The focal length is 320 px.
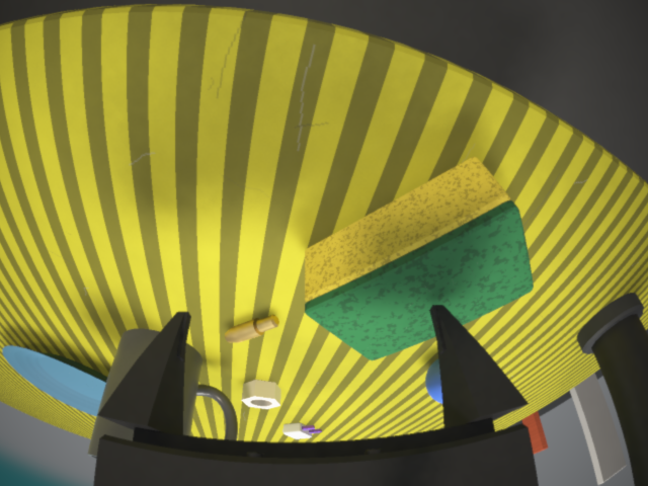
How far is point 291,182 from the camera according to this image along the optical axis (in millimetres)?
133

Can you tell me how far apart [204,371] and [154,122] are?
223 mm

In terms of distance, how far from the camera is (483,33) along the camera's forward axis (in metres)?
0.595

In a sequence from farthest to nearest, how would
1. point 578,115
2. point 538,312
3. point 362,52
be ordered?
point 578,115, point 538,312, point 362,52

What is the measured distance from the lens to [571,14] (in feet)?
1.697

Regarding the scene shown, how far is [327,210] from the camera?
0.144 metres

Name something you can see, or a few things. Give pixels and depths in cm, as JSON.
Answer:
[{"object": "nut", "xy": [261, 393], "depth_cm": 25.8}, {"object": "plug", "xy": [251, 329], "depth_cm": 19.1}, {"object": "plate", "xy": [59, 378], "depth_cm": 29.9}, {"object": "sponge", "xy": [419, 263], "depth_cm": 11.3}]

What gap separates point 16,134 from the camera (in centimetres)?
9.9

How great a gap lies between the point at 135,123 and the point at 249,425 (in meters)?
0.406

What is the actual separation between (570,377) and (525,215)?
1.435 feet

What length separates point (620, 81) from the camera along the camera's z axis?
620mm

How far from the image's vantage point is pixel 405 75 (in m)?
0.103

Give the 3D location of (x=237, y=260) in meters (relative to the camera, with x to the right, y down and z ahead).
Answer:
(-0.045, 0.009, 0.163)

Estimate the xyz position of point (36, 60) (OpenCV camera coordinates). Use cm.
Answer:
(-12.0, -7.8, 7.9)

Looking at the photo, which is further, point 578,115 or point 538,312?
point 578,115

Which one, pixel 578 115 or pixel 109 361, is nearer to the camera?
pixel 109 361

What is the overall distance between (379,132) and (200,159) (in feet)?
0.240

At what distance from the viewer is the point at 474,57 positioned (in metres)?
0.639
